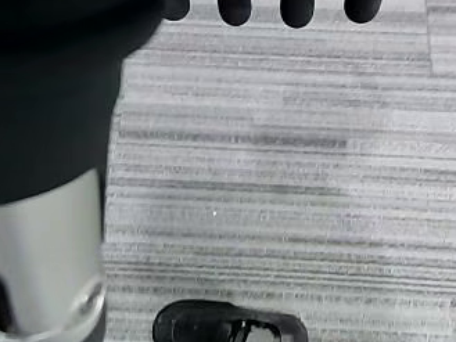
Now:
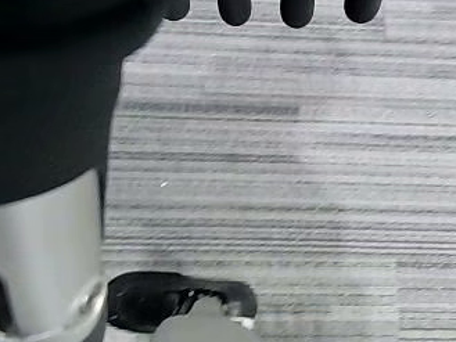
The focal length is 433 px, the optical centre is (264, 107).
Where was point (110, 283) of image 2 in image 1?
[163, 309]
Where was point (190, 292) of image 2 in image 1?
[242, 323]
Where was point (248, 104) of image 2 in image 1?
[297, 137]
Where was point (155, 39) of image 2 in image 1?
[209, 74]
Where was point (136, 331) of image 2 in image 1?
out of view
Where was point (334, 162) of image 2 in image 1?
[383, 196]
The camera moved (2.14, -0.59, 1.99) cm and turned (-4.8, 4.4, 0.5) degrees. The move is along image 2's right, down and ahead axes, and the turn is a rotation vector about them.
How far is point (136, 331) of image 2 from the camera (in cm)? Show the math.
In image 1: out of view, so can't triangulate
Depth by eye ≈ 51.3 cm
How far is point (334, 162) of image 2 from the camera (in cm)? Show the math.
In image 1: (383, 196)
Lens distortion: small
With the camera's turn undone = (383, 196) rotated by (4.8, -4.4, -0.5) degrees = (347, 157)
Shift in x = 347 − 334 = 13 px
Pixels from centre = 347 − 264 = 83 px
Depth = (focal length × move right − pixels from centre × move ahead) / shift = (433 × 2.14 − 83 × 1.99) / 13 = (926.62 − 165.17) / 13 = 761.45 / 13 = 58.6 cm
